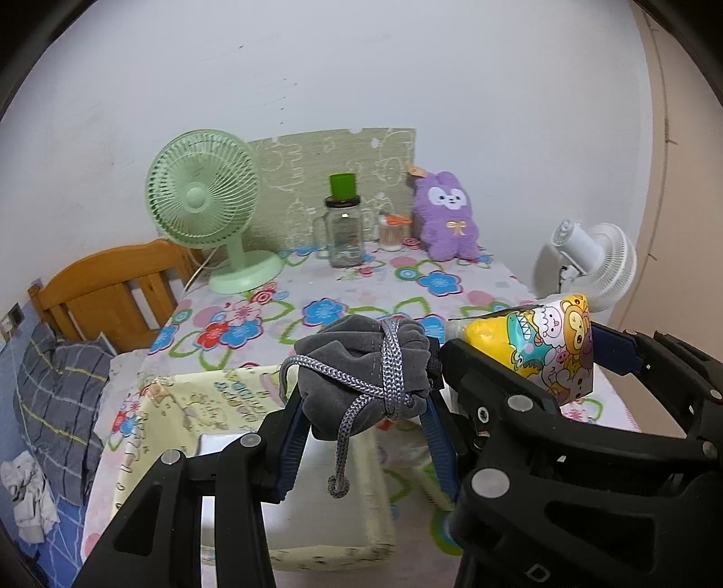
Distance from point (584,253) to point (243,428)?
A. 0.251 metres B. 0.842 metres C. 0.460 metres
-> B.
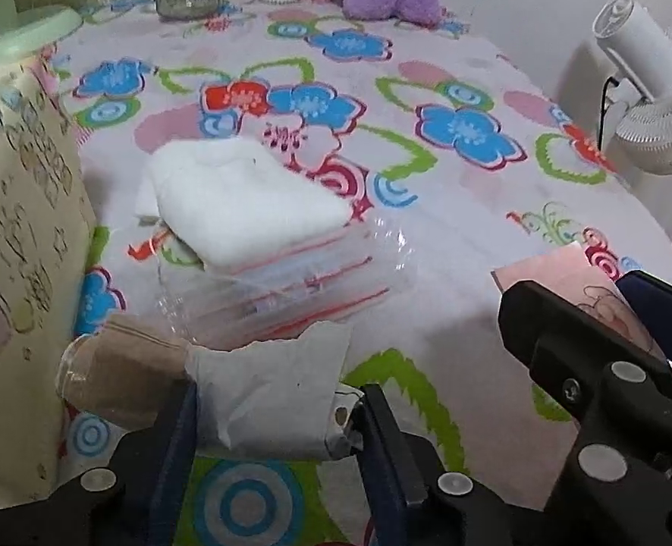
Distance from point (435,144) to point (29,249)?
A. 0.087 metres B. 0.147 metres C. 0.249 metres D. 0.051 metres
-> C.
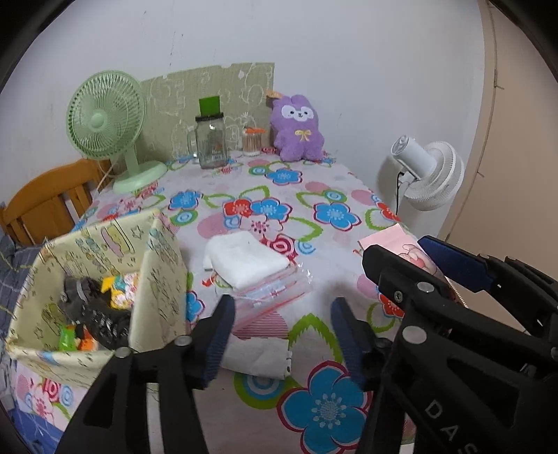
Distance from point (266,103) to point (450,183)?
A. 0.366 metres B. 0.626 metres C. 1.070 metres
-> B.
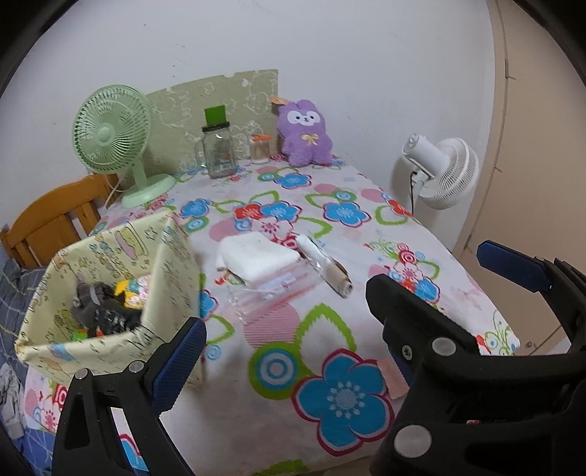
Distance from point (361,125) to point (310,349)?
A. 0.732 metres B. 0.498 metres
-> A.
